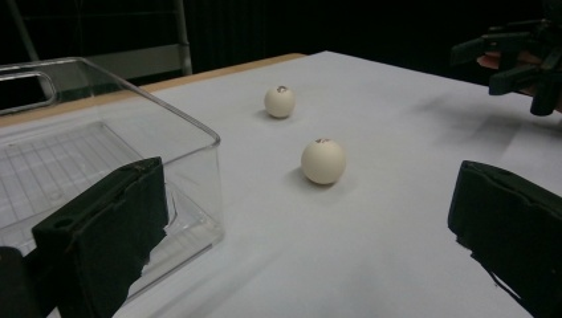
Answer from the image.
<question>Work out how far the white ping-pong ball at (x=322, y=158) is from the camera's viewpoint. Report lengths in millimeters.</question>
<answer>Approx. 246 millimeters</answer>
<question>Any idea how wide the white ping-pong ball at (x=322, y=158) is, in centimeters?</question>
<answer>Approx. 3.8 centimeters</answer>
